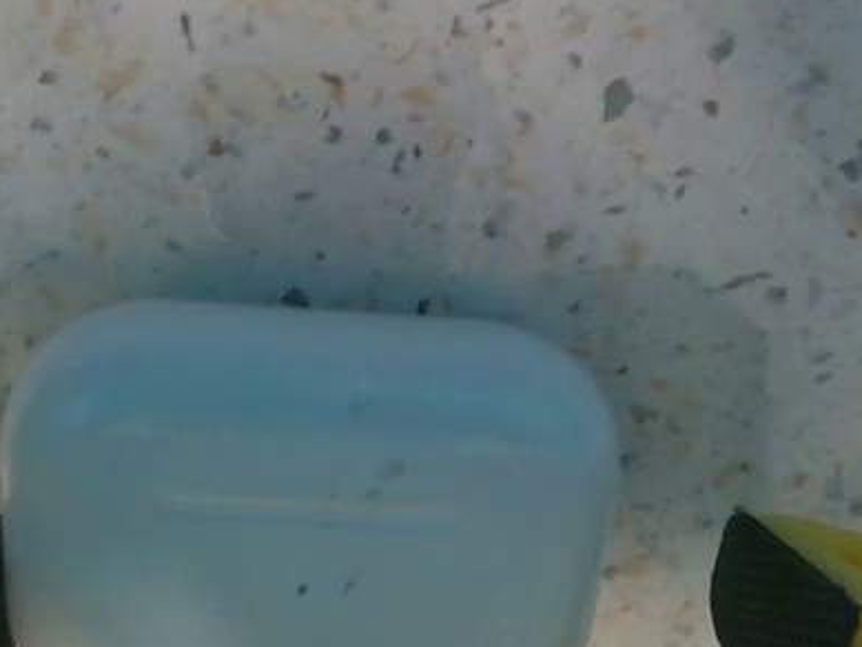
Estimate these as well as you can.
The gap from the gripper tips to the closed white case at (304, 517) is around 1.8 cm.
